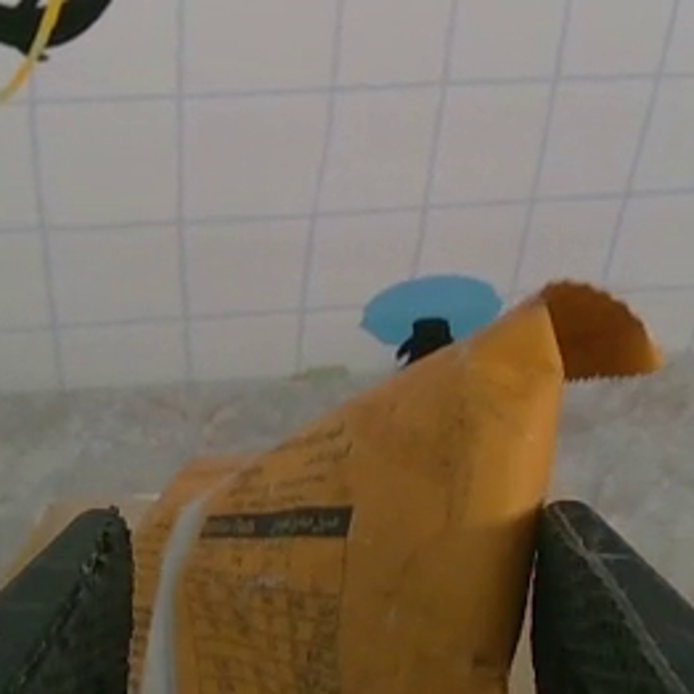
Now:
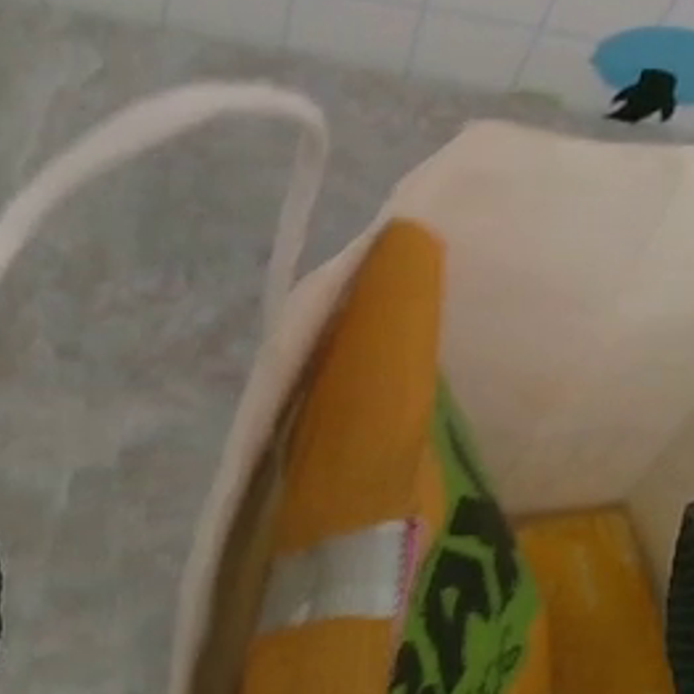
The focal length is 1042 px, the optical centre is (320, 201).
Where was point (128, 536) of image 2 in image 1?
out of view
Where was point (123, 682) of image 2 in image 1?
out of view
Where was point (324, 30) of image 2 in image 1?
[97, 362]
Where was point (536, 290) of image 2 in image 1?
hidden
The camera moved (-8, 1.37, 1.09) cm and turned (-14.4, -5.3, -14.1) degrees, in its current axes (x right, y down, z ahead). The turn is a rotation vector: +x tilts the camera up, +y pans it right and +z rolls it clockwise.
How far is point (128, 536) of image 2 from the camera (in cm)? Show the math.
Match in image 1: out of view, so can't triangulate
Estimated depth ≈ 42.3 cm
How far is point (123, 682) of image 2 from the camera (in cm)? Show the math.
Match in image 1: out of view, so can't triangulate
Estimated depth ≈ 38.7 cm
